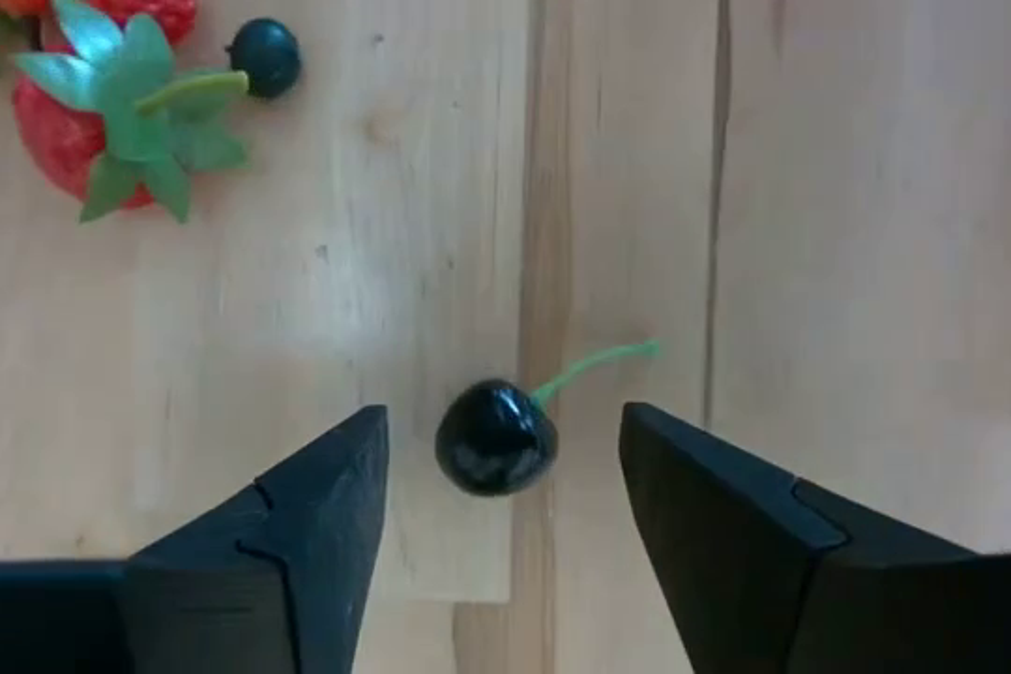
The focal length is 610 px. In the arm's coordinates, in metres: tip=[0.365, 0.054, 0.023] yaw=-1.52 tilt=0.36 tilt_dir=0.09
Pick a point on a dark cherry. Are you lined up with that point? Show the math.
Dark cherry: at (495, 437)
Where the gripper would land: (512, 425)
Gap right in the picture ≈ -0.004 m
Gap up in the picture ≈ -0.002 m
Picture right, in the arm's axes = (cos(yaw), sin(yaw)) = (cos(-1.52), sin(-1.52)) = (0.051, -0.999)
Picture up, in the arm's axes = (-sin(yaw), cos(yaw)) = (0.999, 0.051)
Move = gap right · picture right + gap up · picture up = -0.004 · (0.051, -0.999) + (-0.002) · (0.999, 0.051) = (-0.002, 0.004) m
New position = tip + move = (0.365, 0.054) + (-0.002, 0.004) = (0.363, 0.058) m
Distance to move = √((-0.002)² + 0.004²) = 0.004 m
Lined up (within 0.02 m)? 0.004 < 0.02, so yes
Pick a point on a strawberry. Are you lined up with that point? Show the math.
Strawberry: at (103, 115)
Where the gripper would land: (512, 425)
Gap right in the picture ≈ -0.074 m
Gap up in the picture ≈ 0.058 m
Picture right, in the arm's axes = (cos(yaw), sin(yaw)) = (cos(-1.52), sin(-1.52)) = (0.051, -0.999)
Picture up, in the arm's axes = (-sin(yaw), cos(yaw)) = (0.999, 0.051)
Move = gap right · picture right + gap up · picture up = -0.074 · (0.051, -0.999) + 0.058 · (0.999, 0.051) = (0.054, 0.077) m
New position = tip + move = (0.365, 0.054) + (0.054, 0.077) = (0.419, 0.131) m
Distance to move = √(0.054² + 0.077²) = 0.094 m
Lined up (within 0.02 m)? 0.094 ≥ 0.02, so no
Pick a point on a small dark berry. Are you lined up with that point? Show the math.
Small dark berry: at (264, 55)
Where the gripper would land: (512, 425)
Gap right in the picture ≈ -0.051 m
Gap up in the picture ≈ 0.077 m
Picture right, in the arm's axes = (cos(yaw), sin(yaw)) = (cos(-1.52), sin(-1.52)) = (0.051, -0.999)
Picture up, in the arm's axes = (-sin(yaw), cos(yaw)) = (0.999, 0.051)
Move = gap right · picture right + gap up · picture up = -0.051 · (0.051, -0.999) + 0.077 · (0.999, 0.051) = (0.074, 0.055) m
New position = tip + move = (0.365, 0.054) + (0.074, 0.055) = (0.439, 0.109) m
Distance to move = √(0.074² + 0.055²) = 0.092 m
Lined up (within 0.02 m)? 0.092 ≥ 0.02, so no
